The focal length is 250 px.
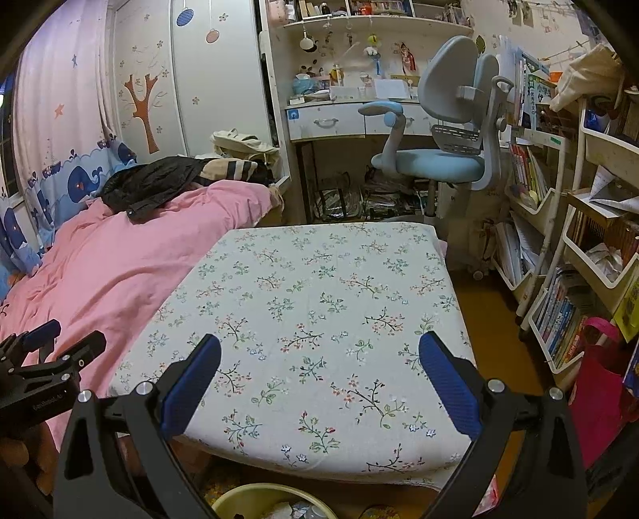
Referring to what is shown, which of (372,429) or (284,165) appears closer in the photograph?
(372,429)

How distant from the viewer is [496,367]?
600mm

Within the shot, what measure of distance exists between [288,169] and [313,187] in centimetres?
44.5

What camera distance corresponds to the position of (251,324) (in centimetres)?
33.6

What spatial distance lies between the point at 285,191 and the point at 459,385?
1188 millimetres

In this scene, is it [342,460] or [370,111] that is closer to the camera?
[342,460]

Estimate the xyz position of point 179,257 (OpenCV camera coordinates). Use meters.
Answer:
(-0.320, -0.024, 0.500)

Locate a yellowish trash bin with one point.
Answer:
(255, 496)

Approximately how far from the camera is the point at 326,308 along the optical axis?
1.148 feet

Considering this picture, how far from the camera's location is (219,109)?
42.66 inches

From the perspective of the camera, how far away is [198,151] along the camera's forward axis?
1.229 metres

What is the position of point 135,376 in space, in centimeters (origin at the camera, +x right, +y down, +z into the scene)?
(-26.0, 15.4, 24.9)

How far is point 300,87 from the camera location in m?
1.194

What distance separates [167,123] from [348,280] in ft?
5.040

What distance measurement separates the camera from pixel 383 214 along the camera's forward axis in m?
1.548

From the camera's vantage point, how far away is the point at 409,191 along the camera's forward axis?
151.7 centimetres

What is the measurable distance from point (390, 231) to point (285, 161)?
890 mm

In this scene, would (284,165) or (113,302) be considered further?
(284,165)
